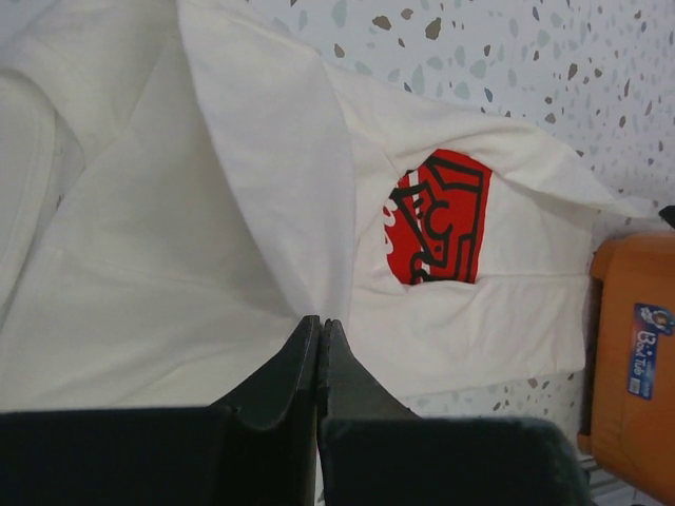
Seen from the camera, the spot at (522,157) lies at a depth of 42.7 centimeters.
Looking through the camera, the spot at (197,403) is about 29.3 centimeters away.
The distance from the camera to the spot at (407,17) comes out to 35.1 centimeters.
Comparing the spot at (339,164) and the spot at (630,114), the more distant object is the spot at (630,114).
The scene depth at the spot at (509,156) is 41.9 centimeters.
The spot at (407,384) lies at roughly 40.0 centimeters from the camera.
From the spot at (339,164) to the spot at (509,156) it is 24.0 centimeters.
